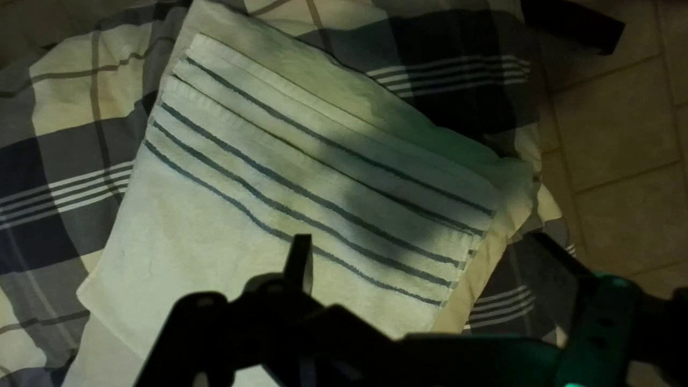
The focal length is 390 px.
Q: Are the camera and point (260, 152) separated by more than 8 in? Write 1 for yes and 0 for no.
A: 1
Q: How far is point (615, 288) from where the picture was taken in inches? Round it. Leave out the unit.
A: 4
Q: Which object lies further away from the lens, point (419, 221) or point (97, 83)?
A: point (97, 83)
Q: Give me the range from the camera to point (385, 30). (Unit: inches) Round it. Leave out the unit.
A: 18
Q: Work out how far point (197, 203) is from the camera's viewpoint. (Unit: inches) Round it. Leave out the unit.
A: 16
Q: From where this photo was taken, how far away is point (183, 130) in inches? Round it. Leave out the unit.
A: 16
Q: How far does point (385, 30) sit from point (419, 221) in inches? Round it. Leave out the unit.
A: 9
